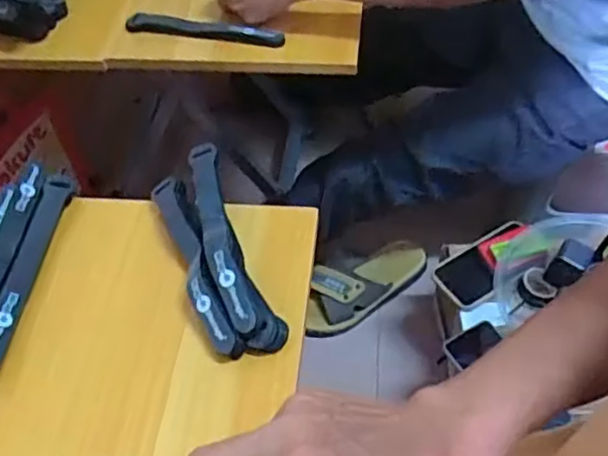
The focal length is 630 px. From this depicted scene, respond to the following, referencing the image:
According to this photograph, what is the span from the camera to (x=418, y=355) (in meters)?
1.048

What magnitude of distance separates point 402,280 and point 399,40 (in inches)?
17.02

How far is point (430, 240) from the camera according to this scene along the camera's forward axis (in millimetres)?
1115

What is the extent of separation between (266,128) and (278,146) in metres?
0.051

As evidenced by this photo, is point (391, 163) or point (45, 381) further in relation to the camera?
point (391, 163)

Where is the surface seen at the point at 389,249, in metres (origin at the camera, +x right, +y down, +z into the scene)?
(0.152, 0.038, 1.122)

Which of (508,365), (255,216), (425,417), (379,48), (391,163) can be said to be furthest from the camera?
(379,48)

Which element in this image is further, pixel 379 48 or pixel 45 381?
pixel 379 48

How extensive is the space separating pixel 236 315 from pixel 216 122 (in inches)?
36.45

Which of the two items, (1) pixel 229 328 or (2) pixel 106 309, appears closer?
(1) pixel 229 328

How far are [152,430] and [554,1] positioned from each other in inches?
28.90

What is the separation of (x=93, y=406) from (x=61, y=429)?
2.9cm

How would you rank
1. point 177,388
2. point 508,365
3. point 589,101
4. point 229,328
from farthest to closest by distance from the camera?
point 589,101, point 177,388, point 229,328, point 508,365

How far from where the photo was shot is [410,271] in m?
1.098

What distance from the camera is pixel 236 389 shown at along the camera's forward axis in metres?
0.522

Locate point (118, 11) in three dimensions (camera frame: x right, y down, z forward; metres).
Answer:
(-0.313, -0.364, 1.058)

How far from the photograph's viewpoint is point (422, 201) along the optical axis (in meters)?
0.974

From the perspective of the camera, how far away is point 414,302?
1078 millimetres

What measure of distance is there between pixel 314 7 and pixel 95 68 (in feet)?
0.896

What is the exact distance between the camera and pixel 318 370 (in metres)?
1.047

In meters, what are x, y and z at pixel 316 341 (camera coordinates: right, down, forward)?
(0.021, 0.189, 1.050)

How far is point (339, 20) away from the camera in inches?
31.31

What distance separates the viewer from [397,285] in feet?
3.529
